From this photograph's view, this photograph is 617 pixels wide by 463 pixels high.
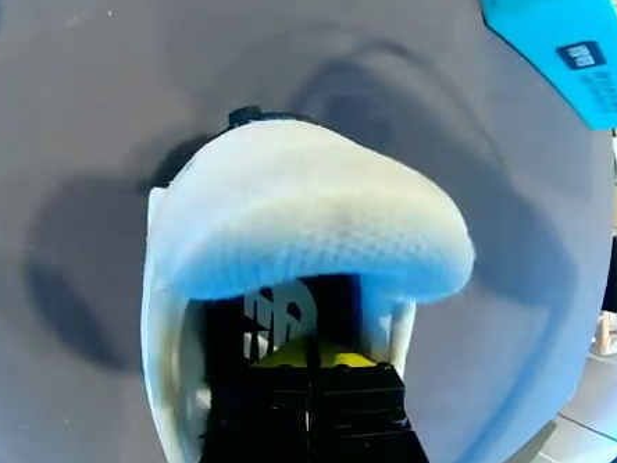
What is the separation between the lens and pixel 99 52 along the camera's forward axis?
103 mm

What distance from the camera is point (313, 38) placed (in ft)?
0.47

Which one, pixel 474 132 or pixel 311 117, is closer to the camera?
pixel 311 117

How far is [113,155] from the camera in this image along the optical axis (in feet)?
0.38

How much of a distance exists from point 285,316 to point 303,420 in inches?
1.81

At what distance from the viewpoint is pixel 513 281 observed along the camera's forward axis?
0.23 meters

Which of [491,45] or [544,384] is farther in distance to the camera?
[544,384]

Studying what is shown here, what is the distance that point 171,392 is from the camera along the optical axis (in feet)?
0.19

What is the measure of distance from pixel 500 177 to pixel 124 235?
0.895 feet

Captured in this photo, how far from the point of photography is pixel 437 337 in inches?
7.83

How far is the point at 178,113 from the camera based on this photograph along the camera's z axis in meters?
0.12

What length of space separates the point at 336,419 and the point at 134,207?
0.405 feet

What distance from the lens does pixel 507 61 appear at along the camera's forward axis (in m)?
0.21

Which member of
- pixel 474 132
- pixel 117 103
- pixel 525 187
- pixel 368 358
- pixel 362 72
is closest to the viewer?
pixel 368 358

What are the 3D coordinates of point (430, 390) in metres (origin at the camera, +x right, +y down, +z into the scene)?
(0.102, 0.134, 0.206)

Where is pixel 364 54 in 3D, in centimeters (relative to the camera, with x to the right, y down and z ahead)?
(3.4, -10.9, 15.4)

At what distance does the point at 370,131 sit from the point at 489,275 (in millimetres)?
163
